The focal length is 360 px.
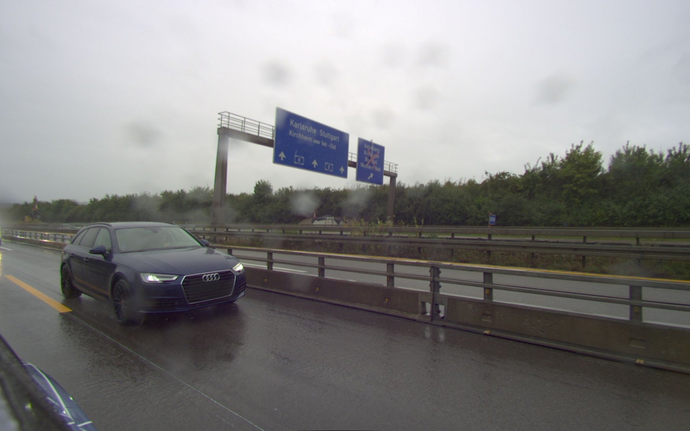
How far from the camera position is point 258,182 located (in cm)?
6350

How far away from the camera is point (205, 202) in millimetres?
72274

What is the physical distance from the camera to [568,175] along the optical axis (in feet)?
107

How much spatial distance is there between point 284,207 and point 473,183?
28802mm

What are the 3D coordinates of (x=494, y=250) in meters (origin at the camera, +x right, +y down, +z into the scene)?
(5.36, 1.24, 12.41)

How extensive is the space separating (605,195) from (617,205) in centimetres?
289

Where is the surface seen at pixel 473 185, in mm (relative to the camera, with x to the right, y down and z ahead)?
(14723, -3030, 39493)

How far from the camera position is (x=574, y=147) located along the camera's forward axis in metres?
33.3

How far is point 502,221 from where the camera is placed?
3473cm

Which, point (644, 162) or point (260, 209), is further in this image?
point (260, 209)

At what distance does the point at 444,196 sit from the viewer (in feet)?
131

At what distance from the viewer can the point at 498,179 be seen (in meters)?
38.6

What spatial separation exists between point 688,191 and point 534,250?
2639 cm

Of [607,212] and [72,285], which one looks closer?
[72,285]

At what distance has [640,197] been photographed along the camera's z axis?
1117 inches

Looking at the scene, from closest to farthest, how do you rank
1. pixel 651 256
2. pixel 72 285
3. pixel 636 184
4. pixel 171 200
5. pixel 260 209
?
pixel 72 285
pixel 651 256
pixel 636 184
pixel 260 209
pixel 171 200

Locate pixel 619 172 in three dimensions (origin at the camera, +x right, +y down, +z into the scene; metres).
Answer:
(24.47, -3.54, 31.41)

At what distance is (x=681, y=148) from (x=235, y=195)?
6518 centimetres

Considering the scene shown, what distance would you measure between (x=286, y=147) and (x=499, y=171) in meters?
24.5

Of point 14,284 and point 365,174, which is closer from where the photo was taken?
point 14,284

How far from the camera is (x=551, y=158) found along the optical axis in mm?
35317

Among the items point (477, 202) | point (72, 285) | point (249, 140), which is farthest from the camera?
point (477, 202)

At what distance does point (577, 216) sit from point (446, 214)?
11.9 m
